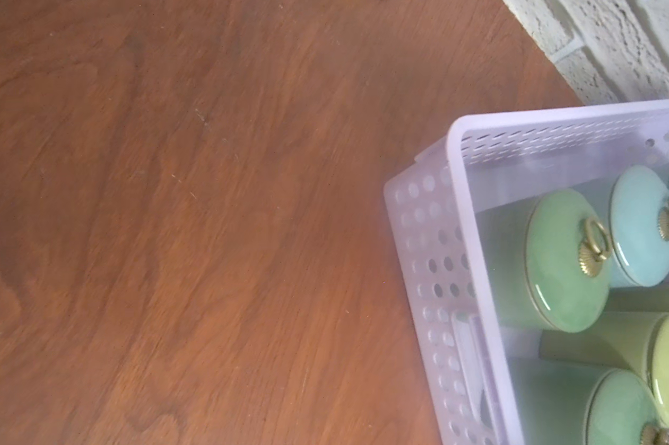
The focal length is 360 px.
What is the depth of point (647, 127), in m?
0.39
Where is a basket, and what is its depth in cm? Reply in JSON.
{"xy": [665, 134], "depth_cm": 38.5}
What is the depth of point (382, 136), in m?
0.26
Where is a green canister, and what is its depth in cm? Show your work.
Location: (545, 238)
Endpoints: (536, 197), (565, 330)
Span in pixels = √((565 − 536)² + (330 − 197)²) = 136 px
Physical span ≈ 8.0 cm
Distance from the camera = focal length × physical span / span in pixels = 360 × 8.0 / 136 = 21.2 cm
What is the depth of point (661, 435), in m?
0.23
